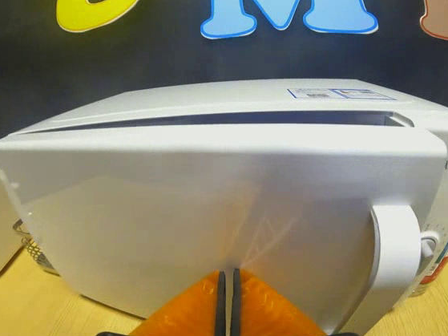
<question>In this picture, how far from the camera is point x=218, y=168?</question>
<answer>Approx. 4.5 inches.</answer>
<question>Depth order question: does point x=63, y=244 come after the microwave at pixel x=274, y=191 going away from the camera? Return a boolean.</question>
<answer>True</answer>
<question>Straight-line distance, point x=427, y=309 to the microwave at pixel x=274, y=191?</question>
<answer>Approx. 11.5 inches.</answer>
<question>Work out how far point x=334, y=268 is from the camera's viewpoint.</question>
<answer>Approx. 5.0 inches.</answer>
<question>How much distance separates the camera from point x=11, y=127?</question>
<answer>Approx. 23.6 inches.</answer>
